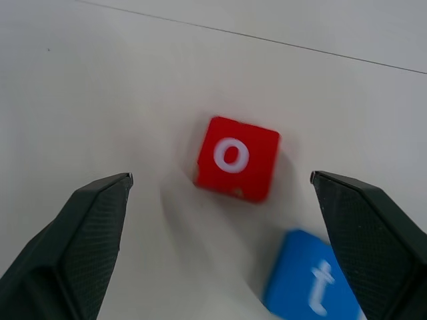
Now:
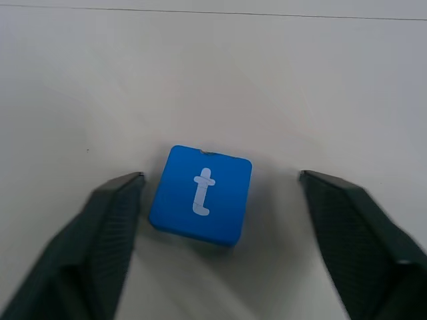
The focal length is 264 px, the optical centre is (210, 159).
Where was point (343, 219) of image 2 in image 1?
on the gripper
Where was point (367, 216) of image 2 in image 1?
on the gripper
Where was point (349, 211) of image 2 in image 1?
on the gripper
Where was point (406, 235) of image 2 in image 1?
on the gripper
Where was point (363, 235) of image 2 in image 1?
on the gripper
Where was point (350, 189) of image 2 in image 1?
on the gripper
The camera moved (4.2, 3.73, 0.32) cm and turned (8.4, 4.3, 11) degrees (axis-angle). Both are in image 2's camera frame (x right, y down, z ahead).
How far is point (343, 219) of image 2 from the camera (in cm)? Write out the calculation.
Match in image 1: it moves with the camera, so can't triangulate
Estimated depth ≈ 7.1 cm
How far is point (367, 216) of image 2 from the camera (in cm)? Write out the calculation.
Match in image 1: it moves with the camera, so can't triangulate
Estimated depth ≈ 6.4 cm
